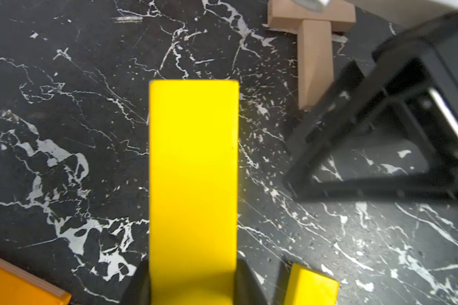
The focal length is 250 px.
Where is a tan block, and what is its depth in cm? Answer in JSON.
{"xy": [315, 55], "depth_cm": 21.4}
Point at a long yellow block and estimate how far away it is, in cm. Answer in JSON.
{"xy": [310, 299], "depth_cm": 17.6}
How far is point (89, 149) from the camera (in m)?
0.210
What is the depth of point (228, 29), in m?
0.235
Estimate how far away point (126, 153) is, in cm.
21.0
